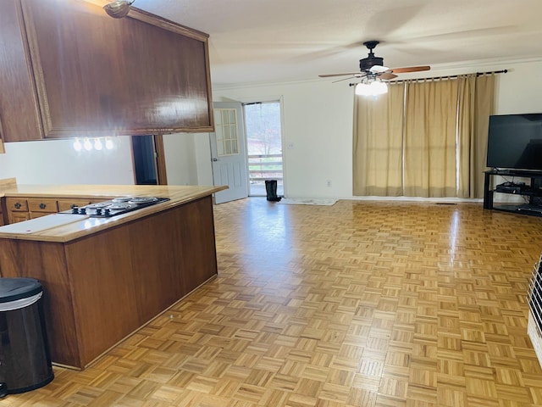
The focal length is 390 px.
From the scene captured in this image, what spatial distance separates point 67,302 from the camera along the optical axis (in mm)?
2189

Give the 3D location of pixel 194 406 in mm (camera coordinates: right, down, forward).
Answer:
(-372, 985, 1895)

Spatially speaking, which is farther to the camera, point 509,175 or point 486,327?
point 509,175

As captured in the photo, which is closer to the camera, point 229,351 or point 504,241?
point 229,351

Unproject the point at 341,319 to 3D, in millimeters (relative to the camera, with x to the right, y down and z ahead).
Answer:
(488, 797, 2689)

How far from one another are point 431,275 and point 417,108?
359cm

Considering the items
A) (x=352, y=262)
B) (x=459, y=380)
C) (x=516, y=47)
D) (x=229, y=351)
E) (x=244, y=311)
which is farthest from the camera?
(x=516, y=47)

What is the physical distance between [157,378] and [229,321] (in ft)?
2.27

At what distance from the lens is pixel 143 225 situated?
8.97ft

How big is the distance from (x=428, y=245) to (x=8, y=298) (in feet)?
12.4

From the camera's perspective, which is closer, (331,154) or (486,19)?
(486,19)

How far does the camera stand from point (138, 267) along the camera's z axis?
268cm

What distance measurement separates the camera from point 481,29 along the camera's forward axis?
359 cm

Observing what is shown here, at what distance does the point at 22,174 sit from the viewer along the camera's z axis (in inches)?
187

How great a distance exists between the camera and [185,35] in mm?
3209

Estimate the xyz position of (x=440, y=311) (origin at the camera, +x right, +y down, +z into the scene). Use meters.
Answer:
(1.19, 0.76, 2.74)

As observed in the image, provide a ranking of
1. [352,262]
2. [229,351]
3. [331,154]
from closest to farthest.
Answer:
[229,351], [352,262], [331,154]

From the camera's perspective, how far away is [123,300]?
2.54 meters

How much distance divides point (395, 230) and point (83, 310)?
3725mm

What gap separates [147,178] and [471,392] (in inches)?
249

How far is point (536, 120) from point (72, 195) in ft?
18.6

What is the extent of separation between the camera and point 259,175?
8.98 m

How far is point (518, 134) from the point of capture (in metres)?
5.34
